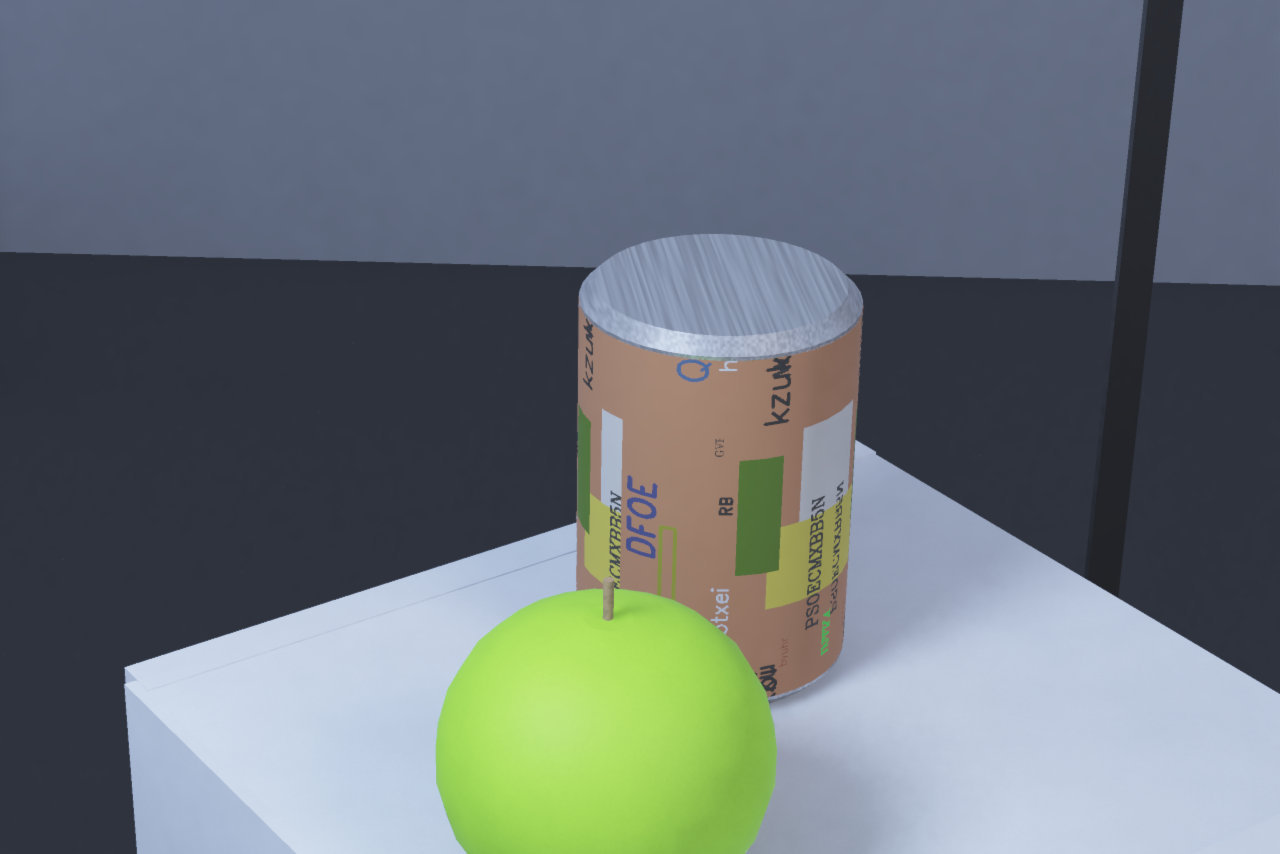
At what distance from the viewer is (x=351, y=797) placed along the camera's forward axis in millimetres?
703

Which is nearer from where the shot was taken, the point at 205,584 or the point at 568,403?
the point at 205,584

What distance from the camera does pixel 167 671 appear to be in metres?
0.754

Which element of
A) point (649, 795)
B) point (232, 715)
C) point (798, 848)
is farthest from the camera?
point (232, 715)

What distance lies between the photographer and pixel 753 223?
13.255 feet

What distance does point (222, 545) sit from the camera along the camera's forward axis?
3311 mm

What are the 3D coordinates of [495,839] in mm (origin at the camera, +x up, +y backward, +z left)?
(-93, -628, 33)

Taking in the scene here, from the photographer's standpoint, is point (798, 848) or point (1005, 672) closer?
point (798, 848)

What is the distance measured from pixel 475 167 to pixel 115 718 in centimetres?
128.9

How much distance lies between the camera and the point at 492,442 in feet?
11.698

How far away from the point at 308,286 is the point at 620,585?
3308mm

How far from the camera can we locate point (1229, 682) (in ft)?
2.494

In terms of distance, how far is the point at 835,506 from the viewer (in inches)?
28.71

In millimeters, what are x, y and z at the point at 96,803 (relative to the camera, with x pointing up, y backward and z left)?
(-383, -2826, 552)

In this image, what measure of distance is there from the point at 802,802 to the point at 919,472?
9.270 feet

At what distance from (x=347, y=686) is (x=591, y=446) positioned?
0.096 m

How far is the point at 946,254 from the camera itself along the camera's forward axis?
4.054m
